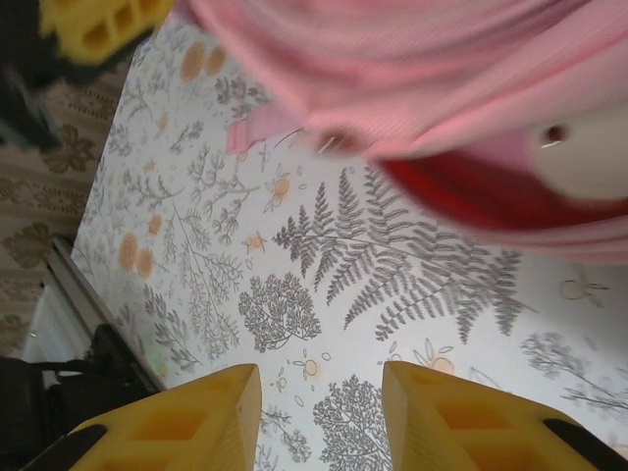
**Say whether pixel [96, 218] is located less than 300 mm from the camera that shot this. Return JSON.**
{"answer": false}

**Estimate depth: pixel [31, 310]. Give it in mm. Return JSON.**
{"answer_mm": 550}

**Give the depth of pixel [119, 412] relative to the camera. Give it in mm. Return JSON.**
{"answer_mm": 68}

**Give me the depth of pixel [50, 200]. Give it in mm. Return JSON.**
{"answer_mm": 518}

